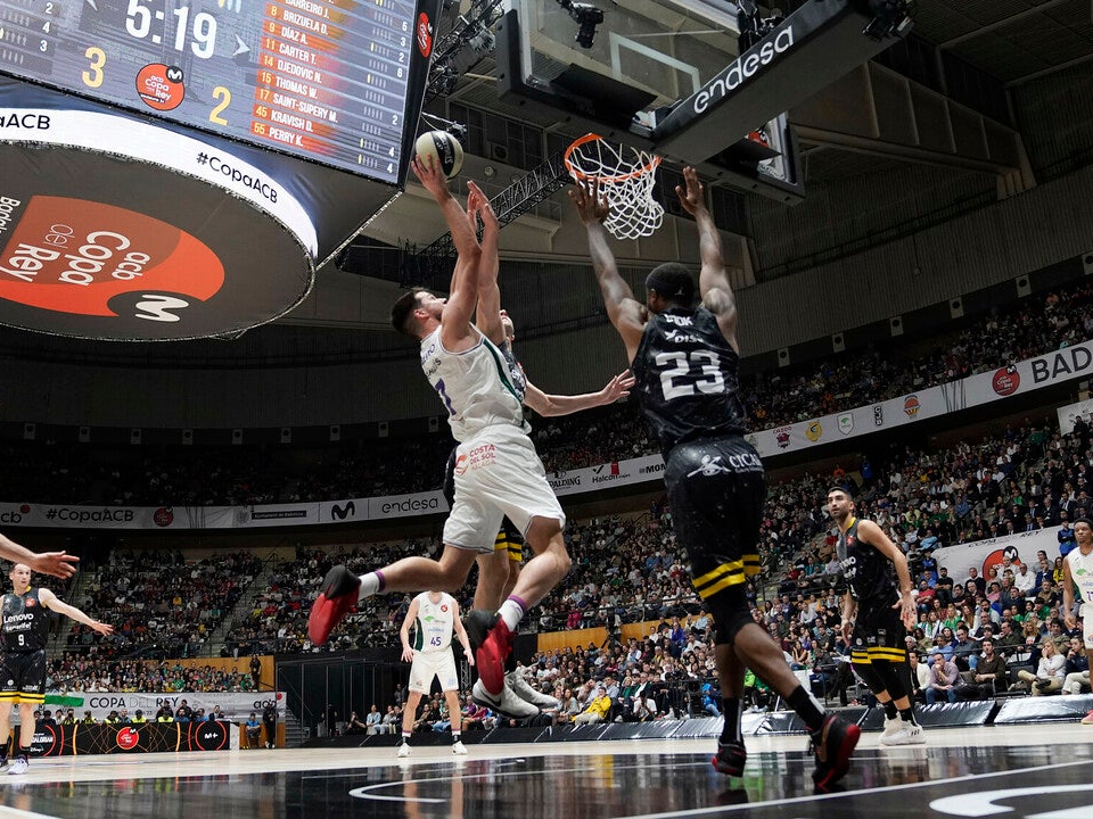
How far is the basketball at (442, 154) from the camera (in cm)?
559.4
